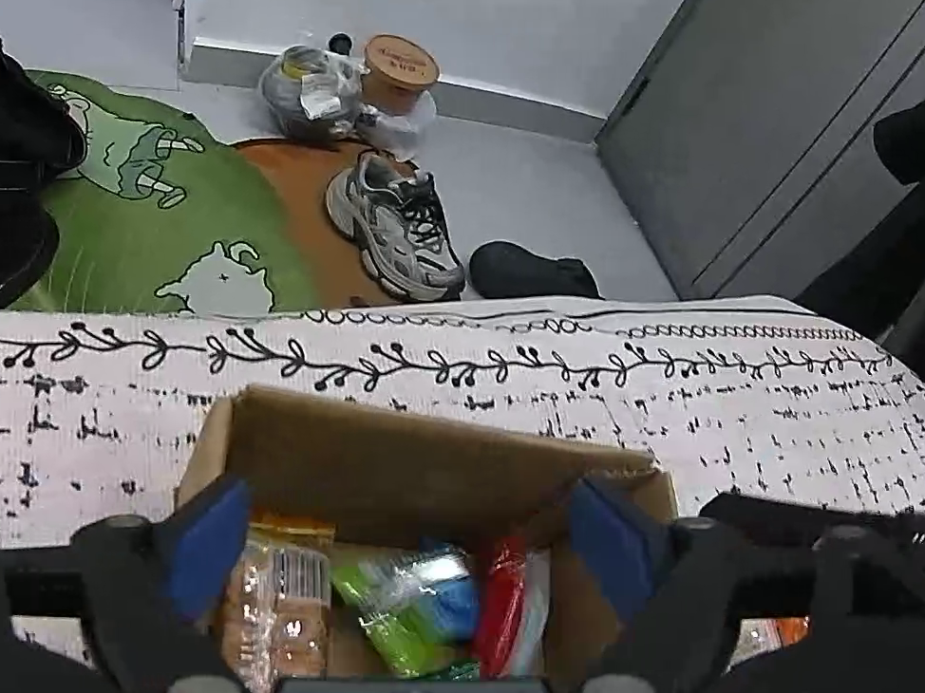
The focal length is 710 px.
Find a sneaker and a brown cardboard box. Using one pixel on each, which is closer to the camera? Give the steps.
Sneaker: at (384, 210), depth ≈ 100.9 cm
Brown cardboard box: at (395, 480), depth ≈ 24.0 cm
Comparison: 24.0 < 100.9
Closer to the camera: brown cardboard box
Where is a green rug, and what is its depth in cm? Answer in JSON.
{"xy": [168, 218], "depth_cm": 96.6}
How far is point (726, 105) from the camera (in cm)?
124.0
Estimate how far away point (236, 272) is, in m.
0.940
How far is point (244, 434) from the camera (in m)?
0.218
